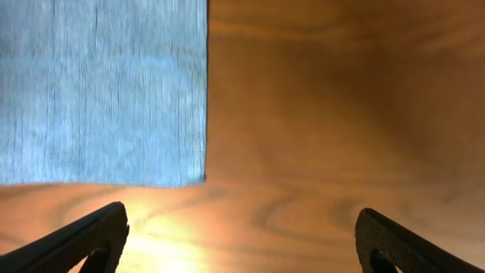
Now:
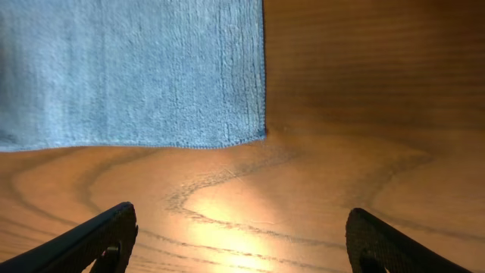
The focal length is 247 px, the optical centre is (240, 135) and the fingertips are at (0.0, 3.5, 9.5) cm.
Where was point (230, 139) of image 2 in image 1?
[181, 181]
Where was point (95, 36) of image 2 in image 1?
[79, 98]
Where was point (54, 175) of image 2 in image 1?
[27, 206]
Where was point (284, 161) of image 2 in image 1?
[216, 198]
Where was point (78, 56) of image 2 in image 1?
[61, 112]
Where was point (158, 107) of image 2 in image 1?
[129, 157]
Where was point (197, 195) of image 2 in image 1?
[154, 220]
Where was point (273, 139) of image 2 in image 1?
[209, 184]
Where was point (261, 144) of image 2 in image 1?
[201, 187]
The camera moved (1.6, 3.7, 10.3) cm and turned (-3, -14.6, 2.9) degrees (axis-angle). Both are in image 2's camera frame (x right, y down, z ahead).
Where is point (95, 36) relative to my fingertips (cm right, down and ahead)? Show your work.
Same point in image 1: (79, 98)
Lens distortion: small
Without the rotation = (79, 98) rotated by (3, 14.6, -2.9) degrees = (155, 96)
Parallax in x = 155 - 95 = 60 px
Pixels from centre = 155 - 240 = -85 px
Depth = (focal length * move right - pixels from centre * move ahead) / parallax = (247 * 1.6 - (-85) * 10.3) / 60 = (395.2 - (-875.5)) / 60 = 1270.7 / 60 = 21.2 cm
Right of the camera: about -12.6 cm
Down from the camera: about -8.6 cm
From the fingertips = (right, down, depth) - fingertips = (-12.6, -8.6, 21.2) - (0.0, 3.5, 9.5) = (-12.6, -12.1, 11.7) cm
Between the fingers? no
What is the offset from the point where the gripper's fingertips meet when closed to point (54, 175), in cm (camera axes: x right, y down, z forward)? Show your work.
Same point in image 1: (27, 206)
Lens distortion: small
Without the rotation = (27, 206) rotated by (3, 14.6, -2.9) degrees = (123, 190)
Parallax in x = 123 - 54 = 69 px
Pixels from centre = 123 - 240 = -117 px
Depth = (focal length * move right - pixels from centre * move ahead) / parallax = (247 * 1.6 - (-117) * 10.3) / 69 = (395.2 - (-1205.1)) / 69 = 1600.3 / 69 = 23.2 cm
Right of the camera: about -17.7 cm
Down from the camera: about 3.8 cm
From the fingertips = (right, down, depth) - fingertips = (-17.7, 3.8, 23.2) - (0.0, 3.5, 9.5) = (-17.7, 0.3, 13.7) cm
Between the fingers? no
